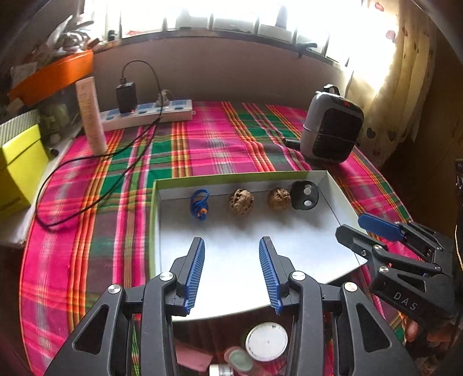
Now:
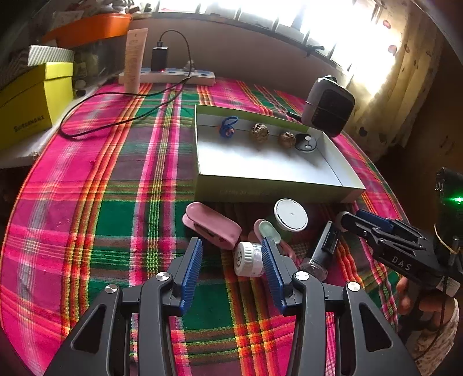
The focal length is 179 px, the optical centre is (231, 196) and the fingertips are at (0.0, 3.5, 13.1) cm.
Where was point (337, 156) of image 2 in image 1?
[344, 205]
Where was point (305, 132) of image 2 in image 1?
[304, 178]
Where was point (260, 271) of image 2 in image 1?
out of view
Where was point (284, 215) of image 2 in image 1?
[256, 346]
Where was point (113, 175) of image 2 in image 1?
[88, 286]
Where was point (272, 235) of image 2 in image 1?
[244, 362]
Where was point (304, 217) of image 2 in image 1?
[283, 341]
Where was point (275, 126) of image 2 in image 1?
[263, 181]
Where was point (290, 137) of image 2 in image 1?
[283, 199]
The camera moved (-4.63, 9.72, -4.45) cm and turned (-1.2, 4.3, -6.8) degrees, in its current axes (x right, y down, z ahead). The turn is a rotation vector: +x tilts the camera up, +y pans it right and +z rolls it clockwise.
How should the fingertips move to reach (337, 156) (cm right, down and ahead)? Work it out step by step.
Match in image 1: (344, 205)
Lens distortion: too large to triangulate
Estimated depth ≈ 26.5 cm
Right of the camera ≈ 18.5 cm
Down from the camera ≈ -7.0 cm
Offset = (right, down, depth) − fingertips = (18.5, -7.0, 26.5) − (0.0, 3.5, 13.1) = (18.5, -10.5, 13.4) cm
If I closed now, would that point be between the fingertips? no
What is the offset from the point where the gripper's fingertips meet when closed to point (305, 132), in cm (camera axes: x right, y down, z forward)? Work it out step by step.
Match in image 1: (304, 178)
Lens distortion: too large to triangulate
Estimated depth ≈ 29.2 cm
Right of the camera ≈ 13.6 cm
Down from the camera ≈ -11.8 cm
Offset = (right, down, depth) − fingertips = (13.6, -11.8, 29.2) − (0.0, 3.5, 13.1) = (13.6, -15.3, 16.1) cm
If I closed now, would that point be between the fingertips? no
